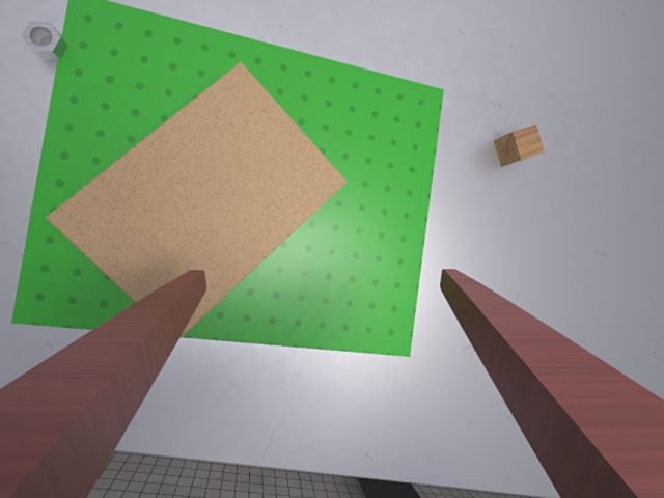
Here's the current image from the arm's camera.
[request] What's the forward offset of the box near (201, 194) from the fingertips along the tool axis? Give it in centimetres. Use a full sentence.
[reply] Measured along the approach axis, the fingertips are short of the box near (201, 194) by 7.4 centimetres.
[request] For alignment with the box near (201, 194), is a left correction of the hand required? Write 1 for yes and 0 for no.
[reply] 1
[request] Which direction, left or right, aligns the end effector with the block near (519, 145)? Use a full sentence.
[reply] The lateral correction needed for the block near (519, 145) is to the right.
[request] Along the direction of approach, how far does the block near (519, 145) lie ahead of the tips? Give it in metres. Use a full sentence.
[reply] Depth-wise, along the approach, the block near (519, 145) lies in front of the fingers by 0.154 metres.
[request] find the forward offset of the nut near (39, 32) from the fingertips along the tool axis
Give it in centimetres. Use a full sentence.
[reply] Ignoring sideways offset, the nut near (39, 32) is ahead of the fingertips along the gripper's pointing direction by 13.2 centimetres.
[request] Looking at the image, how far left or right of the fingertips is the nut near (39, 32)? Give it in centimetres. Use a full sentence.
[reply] The left-right offset of the nut near (39, 32) with respect to the end effector is 18.6 centimetres left.
